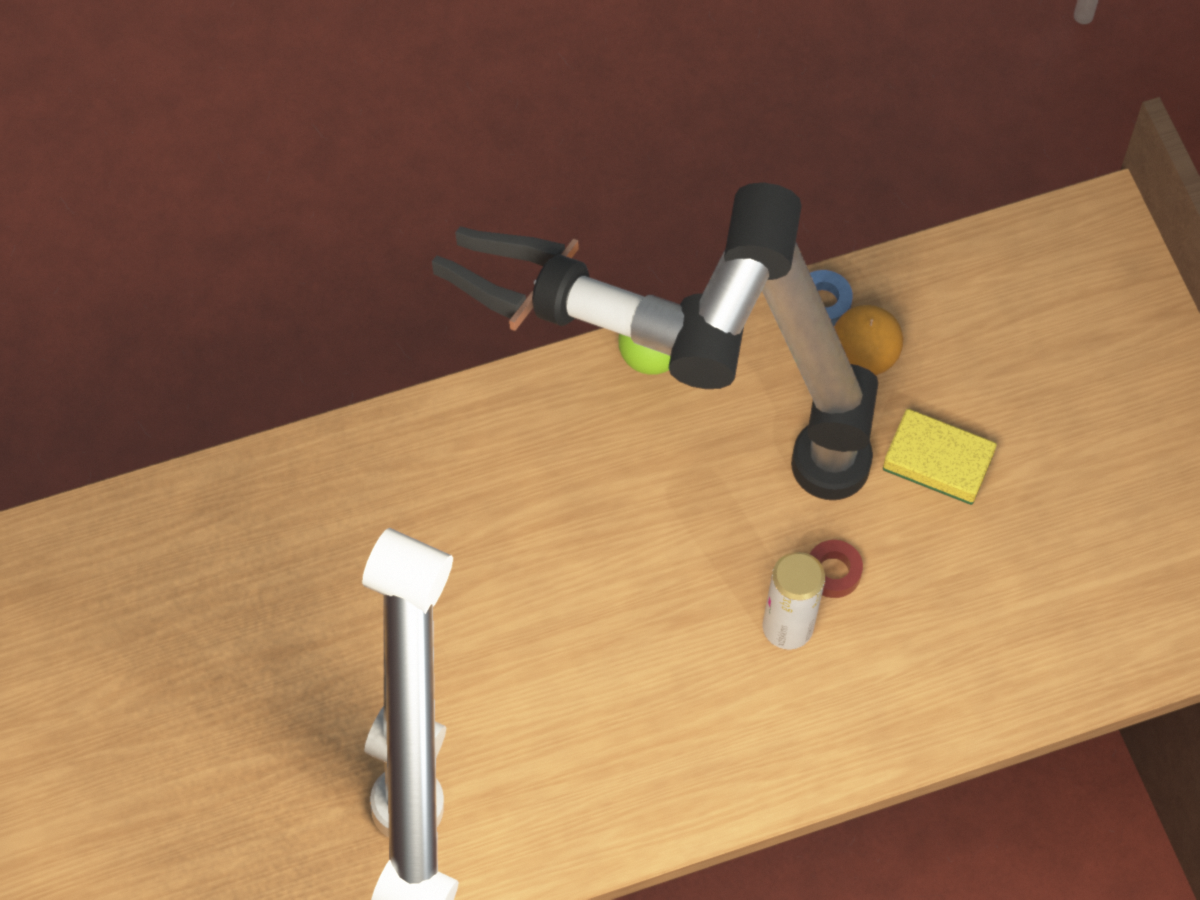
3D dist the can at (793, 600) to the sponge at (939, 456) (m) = 0.29
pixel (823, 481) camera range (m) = 3.77
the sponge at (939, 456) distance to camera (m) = 3.79
